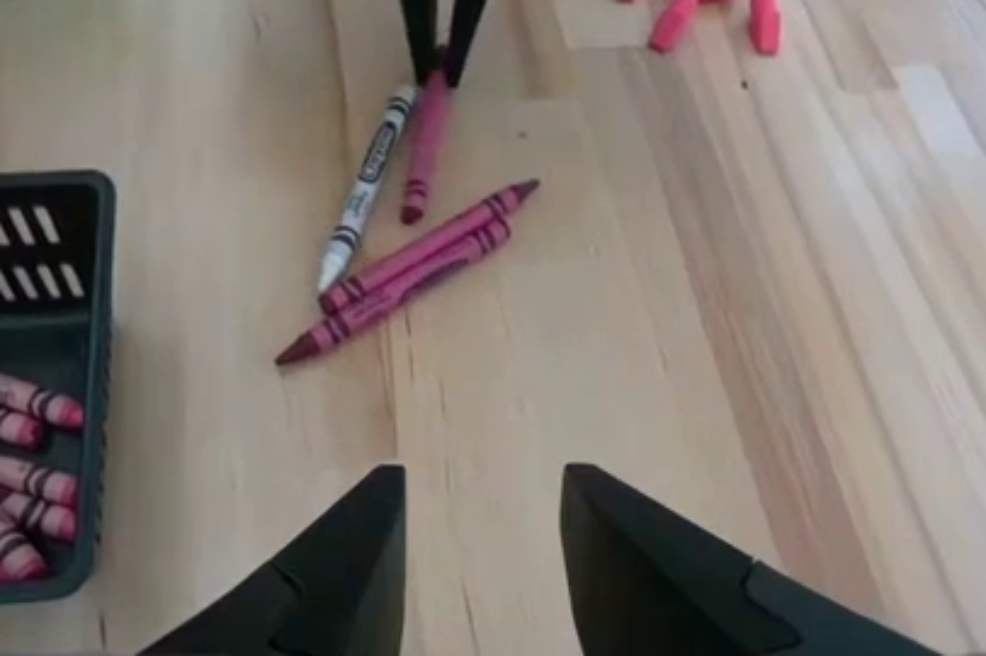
Q1. How far is it from the fingertips to the black tray at (10,222) (millimetres)? Leave out the unit.
A1. 175

